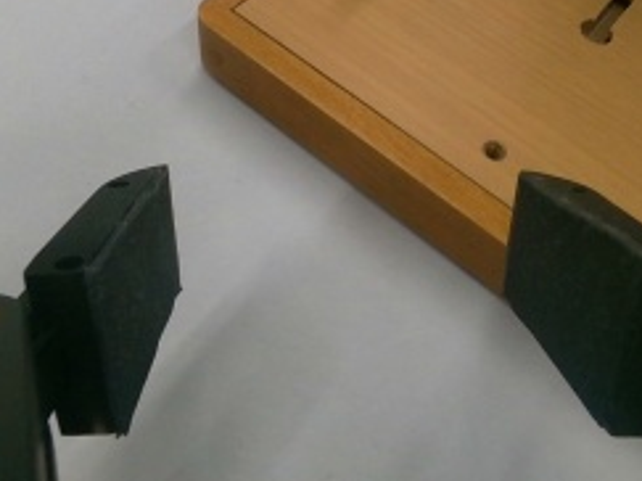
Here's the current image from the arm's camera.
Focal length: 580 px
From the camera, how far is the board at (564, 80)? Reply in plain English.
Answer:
About 15.3 cm from the camera.
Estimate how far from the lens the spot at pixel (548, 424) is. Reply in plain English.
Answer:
Its depth is about 13.6 cm.
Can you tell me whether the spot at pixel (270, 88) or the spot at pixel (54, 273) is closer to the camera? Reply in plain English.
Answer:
It's the spot at pixel (54, 273).
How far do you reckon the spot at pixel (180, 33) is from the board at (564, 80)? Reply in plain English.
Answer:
Somewhere around 11.3 cm.
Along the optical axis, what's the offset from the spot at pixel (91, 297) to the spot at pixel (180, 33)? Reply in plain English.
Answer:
The spot at pixel (180, 33) is farther by 10.4 cm.
